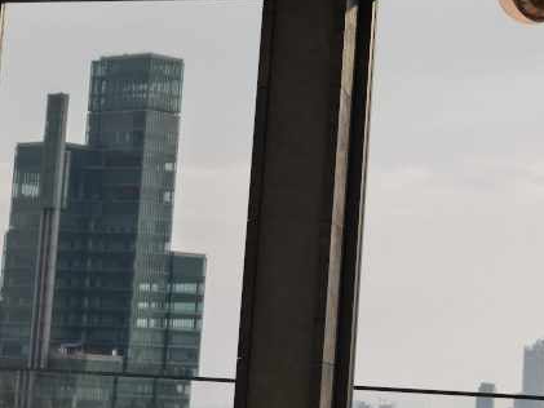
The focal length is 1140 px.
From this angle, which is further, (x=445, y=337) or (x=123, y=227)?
(x=123, y=227)

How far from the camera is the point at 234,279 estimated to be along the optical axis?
5283 mm

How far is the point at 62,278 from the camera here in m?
5.53

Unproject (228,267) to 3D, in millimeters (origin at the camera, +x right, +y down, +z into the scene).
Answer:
(-201, 297, 5304)

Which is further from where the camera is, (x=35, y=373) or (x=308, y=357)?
(x=35, y=373)

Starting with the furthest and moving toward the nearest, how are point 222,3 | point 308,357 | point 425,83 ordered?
point 222,3
point 425,83
point 308,357

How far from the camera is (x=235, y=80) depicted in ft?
18.0

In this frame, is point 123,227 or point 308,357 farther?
point 123,227

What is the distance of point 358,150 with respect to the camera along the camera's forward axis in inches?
205

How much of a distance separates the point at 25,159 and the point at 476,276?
7.47 feet

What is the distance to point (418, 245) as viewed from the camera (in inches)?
200

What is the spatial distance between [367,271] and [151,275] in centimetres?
103

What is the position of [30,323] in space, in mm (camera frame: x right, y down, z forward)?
(-1148, 575, 5533)

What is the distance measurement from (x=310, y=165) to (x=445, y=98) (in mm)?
706

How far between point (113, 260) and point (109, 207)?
10.1 inches

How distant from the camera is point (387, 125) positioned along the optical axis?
5224mm

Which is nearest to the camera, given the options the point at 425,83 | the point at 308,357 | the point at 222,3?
the point at 308,357

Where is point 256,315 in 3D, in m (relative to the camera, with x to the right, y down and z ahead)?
(-0.07, 0.48, 4.94)

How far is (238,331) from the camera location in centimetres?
523

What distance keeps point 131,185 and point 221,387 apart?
1.07 metres

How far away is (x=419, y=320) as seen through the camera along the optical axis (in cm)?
500

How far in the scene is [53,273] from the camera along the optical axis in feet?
18.2

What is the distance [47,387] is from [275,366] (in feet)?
4.04
